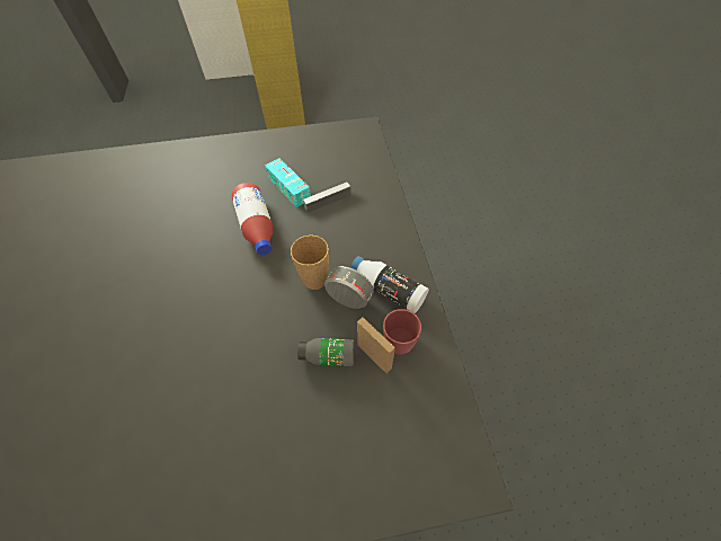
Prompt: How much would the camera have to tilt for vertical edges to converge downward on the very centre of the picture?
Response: Approx. 34 degrees

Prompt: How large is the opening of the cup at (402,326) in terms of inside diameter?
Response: Approx. 58 mm

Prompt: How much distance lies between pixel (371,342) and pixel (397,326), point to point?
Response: Approx. 95 mm

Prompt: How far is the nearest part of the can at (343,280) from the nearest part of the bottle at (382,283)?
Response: Approx. 11 mm

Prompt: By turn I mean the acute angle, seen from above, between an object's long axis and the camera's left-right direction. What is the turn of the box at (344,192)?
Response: Approx. 30 degrees

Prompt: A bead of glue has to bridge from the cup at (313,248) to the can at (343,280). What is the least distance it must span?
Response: Approx. 8 mm

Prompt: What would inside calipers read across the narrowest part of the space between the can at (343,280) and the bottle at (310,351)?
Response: Approx. 64 mm

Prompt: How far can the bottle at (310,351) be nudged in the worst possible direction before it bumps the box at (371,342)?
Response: Approx. 6 mm

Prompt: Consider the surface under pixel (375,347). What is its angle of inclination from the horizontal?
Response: Approx. 89 degrees

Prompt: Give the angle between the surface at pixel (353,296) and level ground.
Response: Approx. 89 degrees

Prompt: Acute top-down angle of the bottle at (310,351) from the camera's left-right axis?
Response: Approx. 3 degrees

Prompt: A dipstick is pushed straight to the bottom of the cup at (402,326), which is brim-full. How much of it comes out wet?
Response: Approx. 56 mm

